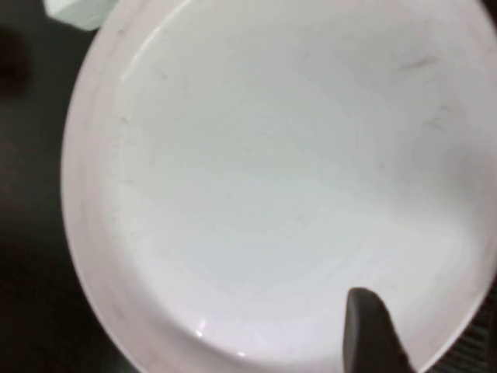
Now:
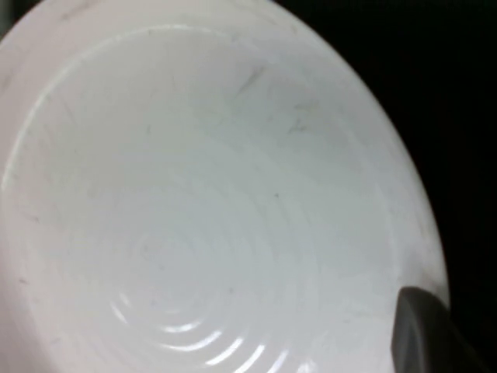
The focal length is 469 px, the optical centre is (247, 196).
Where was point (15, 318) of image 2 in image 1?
out of view
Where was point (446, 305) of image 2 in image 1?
on the gripper
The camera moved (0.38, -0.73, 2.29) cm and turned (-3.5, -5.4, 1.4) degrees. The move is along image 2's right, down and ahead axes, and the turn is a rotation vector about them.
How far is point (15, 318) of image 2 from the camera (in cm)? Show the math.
In image 1: out of view, so can't triangulate
Depth by eye ≈ 19.7 cm
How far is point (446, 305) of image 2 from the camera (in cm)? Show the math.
In image 1: it moves with the camera, so can't triangulate
Depth by eye ≈ 10.8 cm
